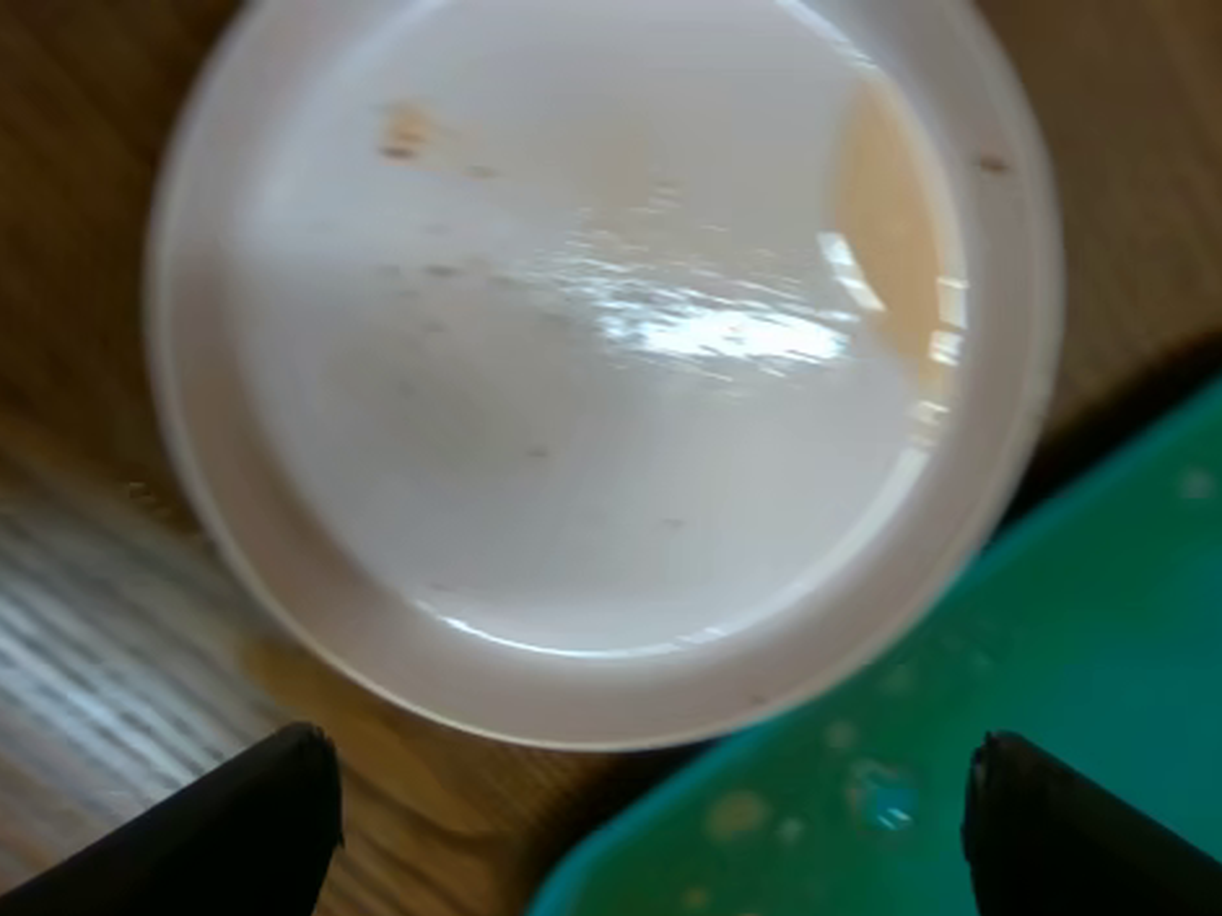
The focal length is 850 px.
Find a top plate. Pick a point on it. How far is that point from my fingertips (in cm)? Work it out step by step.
Where the fingertips would meet: pixel (643, 767), depth ≈ 9.5 cm
Top plate: pixel (572, 390), depth ≈ 19.5 cm
Forward = object depth - fingertip depth = 19.5 - 9.5 = 10.0 cm
Right of the fingertips ≈ -1.8 cm
Down from the fingertips ≈ -5.2 cm
Distance = √(forward² + right² + down²) = √(10.0² + (-1.8)² + (-5.2)²) = 11.4 cm
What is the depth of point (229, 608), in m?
0.194
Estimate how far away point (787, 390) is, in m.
0.206
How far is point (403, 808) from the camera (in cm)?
21.5
